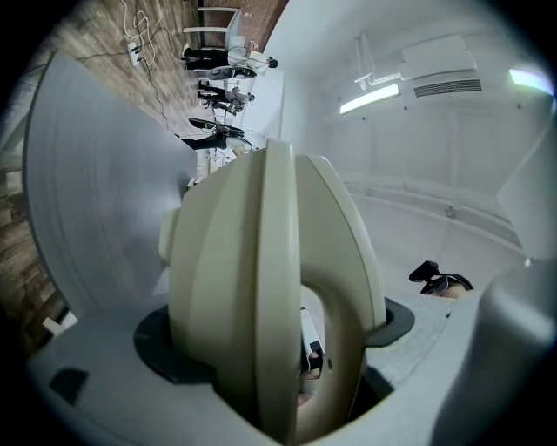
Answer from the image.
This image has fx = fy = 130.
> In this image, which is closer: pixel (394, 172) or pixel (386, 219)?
Pixel (394, 172).
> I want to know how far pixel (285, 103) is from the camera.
2.53 metres.
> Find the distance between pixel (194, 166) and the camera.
0.95 metres.
